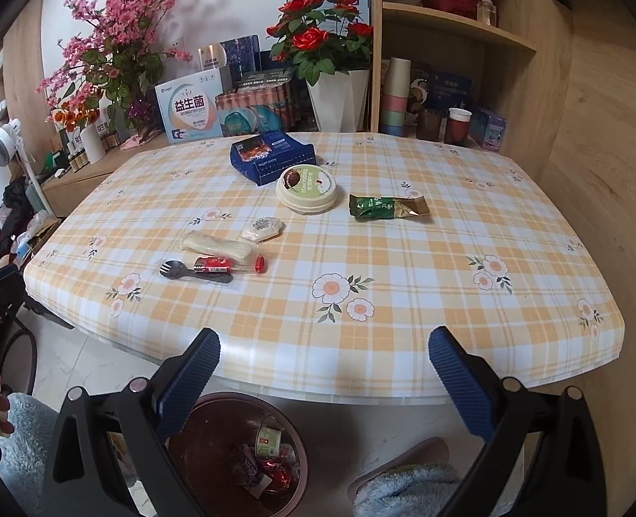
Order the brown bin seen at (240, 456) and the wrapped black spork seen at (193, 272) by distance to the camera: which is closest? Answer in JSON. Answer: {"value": "wrapped black spork"}
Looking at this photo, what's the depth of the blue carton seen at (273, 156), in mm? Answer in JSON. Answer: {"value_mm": 414}
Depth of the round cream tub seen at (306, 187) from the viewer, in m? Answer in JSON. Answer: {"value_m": 0.353}
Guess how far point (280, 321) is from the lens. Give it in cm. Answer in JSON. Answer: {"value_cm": 24.6}
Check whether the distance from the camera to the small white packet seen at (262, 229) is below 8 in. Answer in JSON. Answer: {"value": false}
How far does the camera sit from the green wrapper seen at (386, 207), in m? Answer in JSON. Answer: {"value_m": 0.335}
